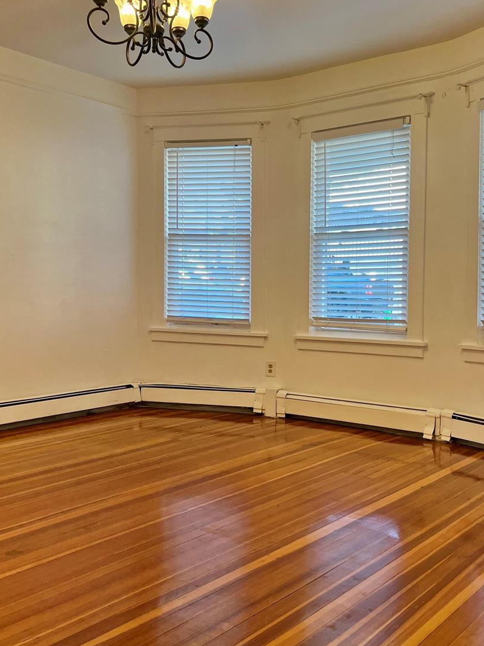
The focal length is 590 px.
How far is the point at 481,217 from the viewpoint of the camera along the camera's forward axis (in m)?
4.26

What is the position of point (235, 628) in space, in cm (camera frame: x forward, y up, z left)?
(202, -102, 2)

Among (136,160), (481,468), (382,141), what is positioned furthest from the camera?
(136,160)

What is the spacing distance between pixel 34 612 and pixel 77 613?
0.50ft

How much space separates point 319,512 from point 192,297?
3.03 metres

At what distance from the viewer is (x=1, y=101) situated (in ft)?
15.4

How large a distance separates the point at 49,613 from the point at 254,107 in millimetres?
4471

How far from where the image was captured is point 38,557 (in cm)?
259

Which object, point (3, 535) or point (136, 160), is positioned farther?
point (136, 160)

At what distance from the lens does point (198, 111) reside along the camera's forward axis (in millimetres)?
5513

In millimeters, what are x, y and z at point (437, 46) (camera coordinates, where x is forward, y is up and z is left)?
(4461, 2153, -1522)

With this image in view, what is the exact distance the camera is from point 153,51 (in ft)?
10.1

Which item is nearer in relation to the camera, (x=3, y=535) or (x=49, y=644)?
(x=49, y=644)

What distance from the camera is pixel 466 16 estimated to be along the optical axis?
398 cm

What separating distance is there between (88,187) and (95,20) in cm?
153

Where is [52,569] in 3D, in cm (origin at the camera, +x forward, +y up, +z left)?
(248, -100, 77)

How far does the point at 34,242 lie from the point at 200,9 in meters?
2.69

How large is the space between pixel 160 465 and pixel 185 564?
1.40 metres

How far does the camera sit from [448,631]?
1.99 meters

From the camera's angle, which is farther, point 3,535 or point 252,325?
point 252,325

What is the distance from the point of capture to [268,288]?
542cm

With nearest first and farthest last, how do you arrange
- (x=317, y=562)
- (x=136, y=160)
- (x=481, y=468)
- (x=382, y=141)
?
(x=317, y=562)
(x=481, y=468)
(x=382, y=141)
(x=136, y=160)

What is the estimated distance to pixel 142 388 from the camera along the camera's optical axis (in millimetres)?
5720
